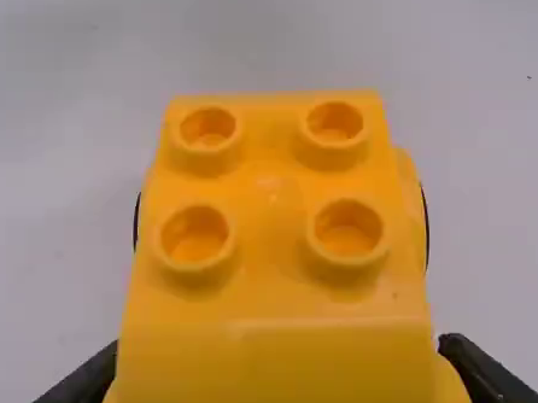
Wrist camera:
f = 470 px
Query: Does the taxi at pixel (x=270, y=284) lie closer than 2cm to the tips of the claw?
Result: No.
